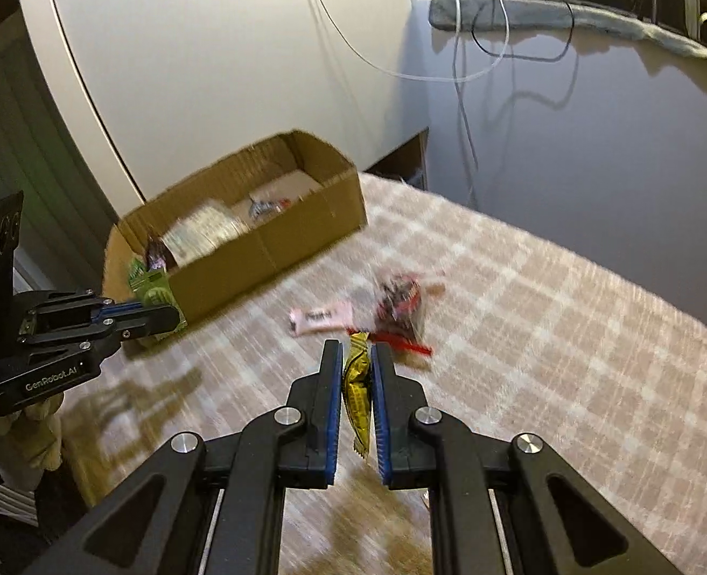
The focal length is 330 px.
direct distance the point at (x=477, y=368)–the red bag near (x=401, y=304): 6.7 cm
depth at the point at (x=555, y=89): 45.0 cm
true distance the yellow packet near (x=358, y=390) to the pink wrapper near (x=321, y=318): 14.1 cm
